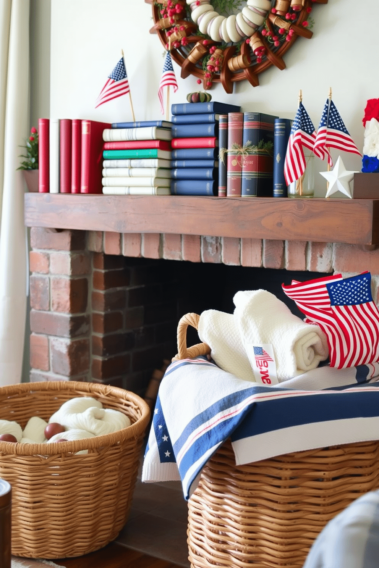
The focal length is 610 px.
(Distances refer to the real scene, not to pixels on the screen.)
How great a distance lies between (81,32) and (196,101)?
687 mm

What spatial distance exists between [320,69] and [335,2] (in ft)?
0.59

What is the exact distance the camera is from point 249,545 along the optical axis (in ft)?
3.38

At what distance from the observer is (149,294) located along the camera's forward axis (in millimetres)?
2443

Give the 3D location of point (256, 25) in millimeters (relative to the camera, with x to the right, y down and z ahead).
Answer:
(196, -763, 1807)

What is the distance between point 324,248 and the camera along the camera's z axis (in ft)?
5.57

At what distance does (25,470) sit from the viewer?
145cm

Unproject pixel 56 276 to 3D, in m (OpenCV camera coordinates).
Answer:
(-0.48, -0.03, 2.23)

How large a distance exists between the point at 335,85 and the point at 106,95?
749 mm

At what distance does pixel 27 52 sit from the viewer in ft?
7.91

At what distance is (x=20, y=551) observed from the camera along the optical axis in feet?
5.04

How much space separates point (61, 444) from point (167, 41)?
4.35 feet

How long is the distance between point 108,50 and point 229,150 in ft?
2.43

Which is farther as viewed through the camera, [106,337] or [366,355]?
[106,337]

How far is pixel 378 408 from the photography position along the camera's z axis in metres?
0.99

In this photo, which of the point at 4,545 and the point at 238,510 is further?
the point at 238,510

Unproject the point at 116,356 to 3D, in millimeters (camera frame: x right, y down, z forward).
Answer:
(-276, 275, 2328)

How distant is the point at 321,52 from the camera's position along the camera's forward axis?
1.76 meters

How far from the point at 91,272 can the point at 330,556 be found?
1986mm

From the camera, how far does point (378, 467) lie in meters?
1.01

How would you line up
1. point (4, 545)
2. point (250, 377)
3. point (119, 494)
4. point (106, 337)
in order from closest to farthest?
1. point (4, 545)
2. point (250, 377)
3. point (119, 494)
4. point (106, 337)

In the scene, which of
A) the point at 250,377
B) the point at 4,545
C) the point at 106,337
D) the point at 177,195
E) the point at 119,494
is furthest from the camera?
the point at 106,337
